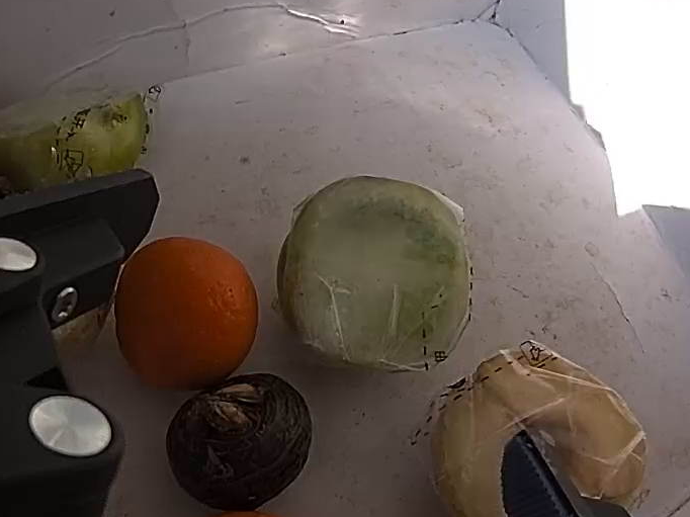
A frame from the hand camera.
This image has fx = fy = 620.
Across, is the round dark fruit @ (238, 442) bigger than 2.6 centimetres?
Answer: Yes.
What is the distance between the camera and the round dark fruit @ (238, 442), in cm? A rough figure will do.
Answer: 16 centimetres.
